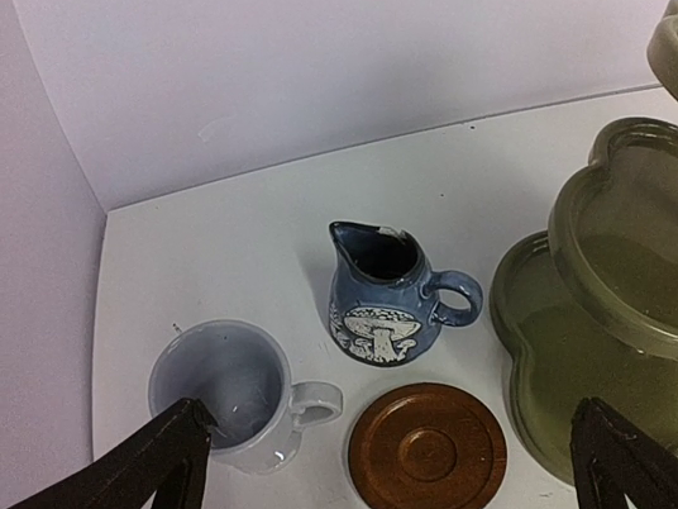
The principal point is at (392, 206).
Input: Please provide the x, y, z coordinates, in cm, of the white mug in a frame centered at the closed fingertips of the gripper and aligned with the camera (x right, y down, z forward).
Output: (-11.2, 7.4, 17.1)
